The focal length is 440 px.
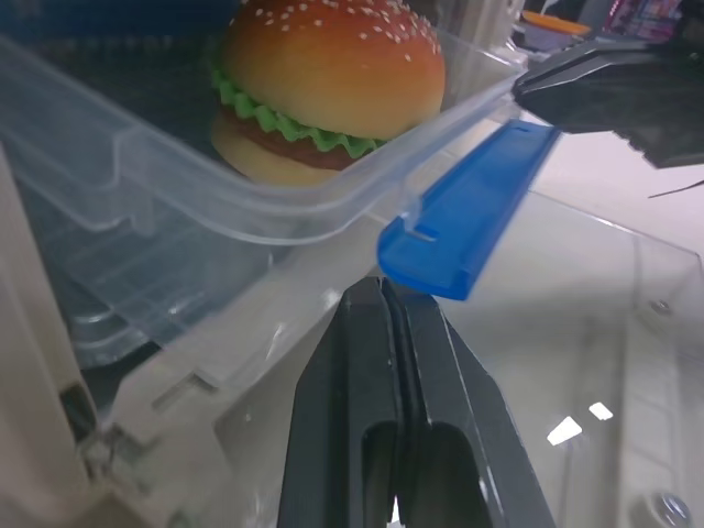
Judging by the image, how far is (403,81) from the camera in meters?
0.180

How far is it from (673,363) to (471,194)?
0.152m

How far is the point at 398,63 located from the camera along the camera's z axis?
17.7 centimetres

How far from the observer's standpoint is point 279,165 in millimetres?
193

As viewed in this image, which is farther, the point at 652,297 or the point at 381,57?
the point at 652,297

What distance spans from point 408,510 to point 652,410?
171mm

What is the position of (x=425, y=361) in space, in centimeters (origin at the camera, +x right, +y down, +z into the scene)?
(1.1, 1.5, 6.6)

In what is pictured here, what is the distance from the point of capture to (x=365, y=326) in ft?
0.238

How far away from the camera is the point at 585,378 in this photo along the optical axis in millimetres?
193

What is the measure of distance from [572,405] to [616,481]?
0.108ft

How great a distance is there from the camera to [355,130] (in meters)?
0.180

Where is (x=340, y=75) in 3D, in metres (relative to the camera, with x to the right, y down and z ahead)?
(-0.005, -0.075, 0.169)

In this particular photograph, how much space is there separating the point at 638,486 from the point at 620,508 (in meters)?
0.013

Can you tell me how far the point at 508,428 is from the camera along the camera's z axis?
6.0 centimetres

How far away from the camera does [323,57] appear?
167mm

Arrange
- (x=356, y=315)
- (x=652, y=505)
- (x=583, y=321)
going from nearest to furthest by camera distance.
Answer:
(x=356, y=315), (x=652, y=505), (x=583, y=321)

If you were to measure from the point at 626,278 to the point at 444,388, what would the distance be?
24.2 cm

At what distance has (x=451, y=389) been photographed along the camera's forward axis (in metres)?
0.063

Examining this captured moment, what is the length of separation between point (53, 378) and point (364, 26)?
6.28 inches

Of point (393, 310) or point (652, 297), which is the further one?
point (652, 297)

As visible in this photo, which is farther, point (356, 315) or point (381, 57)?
point (381, 57)

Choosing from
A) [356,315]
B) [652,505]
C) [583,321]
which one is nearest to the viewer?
[356,315]

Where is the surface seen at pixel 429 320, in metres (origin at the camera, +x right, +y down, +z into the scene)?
(0.013, 0.009, 0.075)
